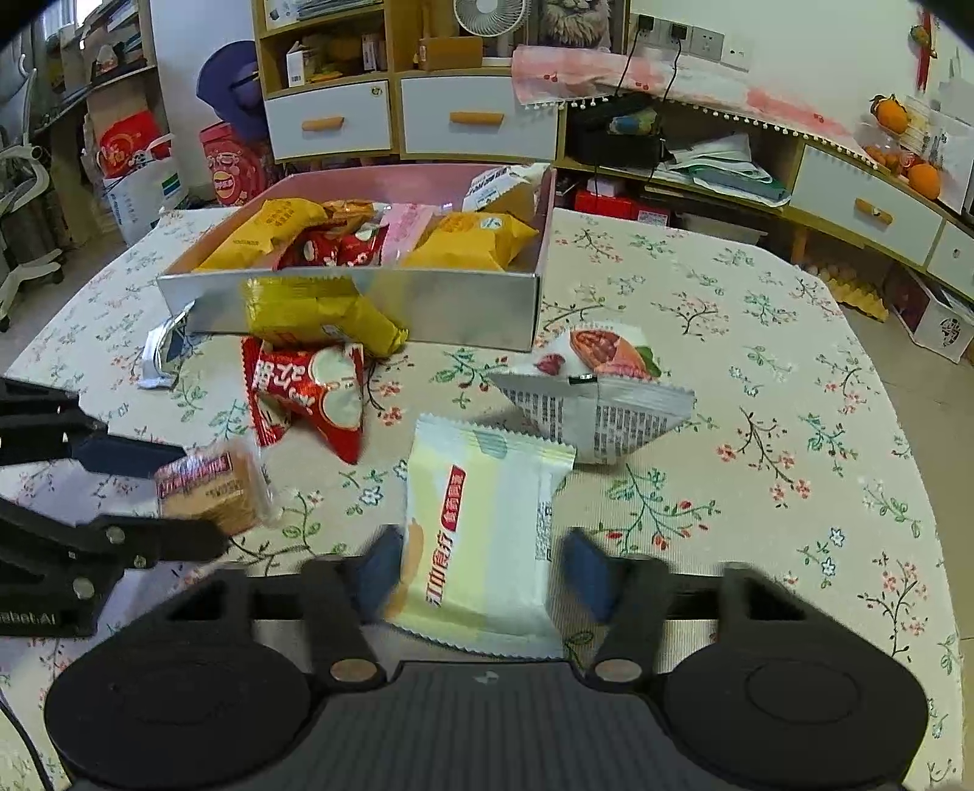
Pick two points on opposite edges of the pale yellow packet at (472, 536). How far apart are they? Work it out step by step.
Physical span ≈ 4.8 cm
Edge pixels: (407, 527), (550, 548)
Span in pixels = √((550 − 407)² + (548 − 527)²) = 145 px
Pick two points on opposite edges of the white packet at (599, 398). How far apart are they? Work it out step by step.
Physical span ≈ 5.3 cm
Edge pixels: (561, 333), (630, 451)
Span in pixels = √((630 − 561)² + (451 − 333)²) = 137 px
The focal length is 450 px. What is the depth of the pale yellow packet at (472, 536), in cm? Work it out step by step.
Distance from the camera = focal length × physical span ÷ span in pixels = 450 × 4.8 ÷ 145 = 14.9 cm
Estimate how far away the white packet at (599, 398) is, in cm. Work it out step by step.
Distance from the camera = focal length × physical span ÷ span in pixels = 450 × 5.3 ÷ 137 = 17.4 cm
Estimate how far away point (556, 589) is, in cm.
14.9
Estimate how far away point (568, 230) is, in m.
0.341
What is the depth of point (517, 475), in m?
0.160
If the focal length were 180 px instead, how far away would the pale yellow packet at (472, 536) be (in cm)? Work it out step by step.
Distance from the camera = focal length × physical span ÷ span in pixels = 180 × 4.8 ÷ 145 = 6.0 cm
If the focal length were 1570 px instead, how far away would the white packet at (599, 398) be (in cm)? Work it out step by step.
Distance from the camera = focal length × physical span ÷ span in pixels = 1570 × 5.3 ÷ 137 = 60.7 cm
